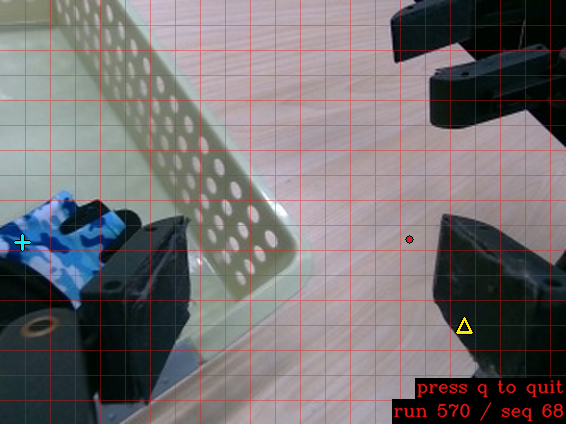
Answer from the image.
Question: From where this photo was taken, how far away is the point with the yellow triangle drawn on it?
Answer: 8.4 centimeters.

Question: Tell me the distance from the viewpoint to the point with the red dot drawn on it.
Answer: 31.3 centimeters.

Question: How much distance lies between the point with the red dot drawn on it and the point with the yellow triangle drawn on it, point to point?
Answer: 23.7 centimeters.

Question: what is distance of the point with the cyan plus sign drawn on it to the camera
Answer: 17.8 centimeters.

